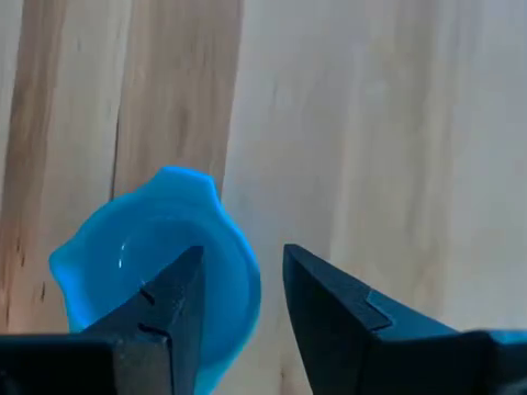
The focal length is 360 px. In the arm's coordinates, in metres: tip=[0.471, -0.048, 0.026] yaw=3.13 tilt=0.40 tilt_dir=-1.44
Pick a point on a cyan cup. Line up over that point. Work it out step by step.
Cyan cup: at (169, 217)
Going straight down, the gripper lands at: (248, 259)
Offset right in the picture ≈ -0.025 m
Offset up in the picture ≈ 0.013 m
Picture right, in the arm's axes = (cos(yaw), sin(yaw)) = (cos(3.13), sin(3.13)) = (-1.000, 0.012)
Picture up, in the arm's axes = (-sin(yaw), cos(yaw)) = (-0.012, -1.000)
Move = offset right × picture right + offset up × picture up = -0.025 × (-1.000, 0.012) + 0.013 × (-0.012, -1.000) = (0.025, -0.013) m
Target = tip + move = (0.471, -0.048) + (0.025, -0.013) = (0.496, -0.061) m
Distance to move = √(0.025² + (-0.013)²) = 0.028 m
Lined up to begin with (within 0.02 m)? 0.028 ≥ 0.02, so no
